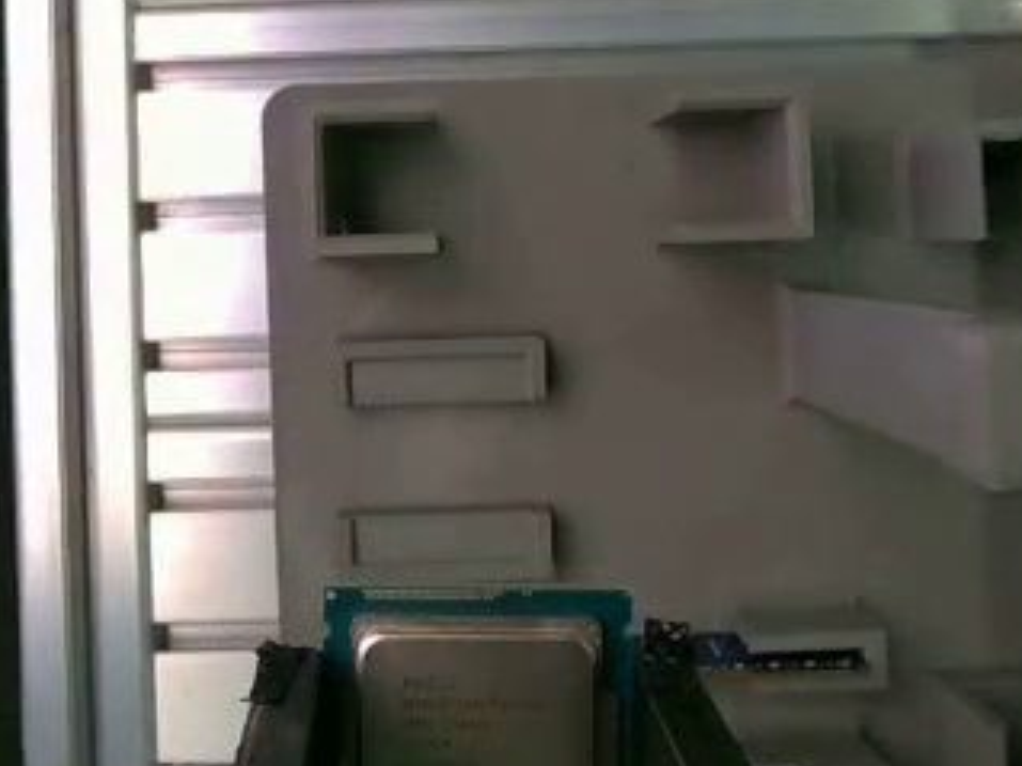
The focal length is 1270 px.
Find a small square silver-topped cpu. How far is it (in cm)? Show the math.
Location: (478, 706)
Edge pixels: (357, 753), (594, 753)
Size in the image = 594 − 357 = 237 px
Real size ≈ 2.8 cm
Depth = focal length × real size / size in the image = 1270 × 2.8 / 237 = 15.0 cm
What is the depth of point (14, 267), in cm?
36.1
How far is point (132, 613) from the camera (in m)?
0.36
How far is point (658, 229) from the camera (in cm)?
35.2
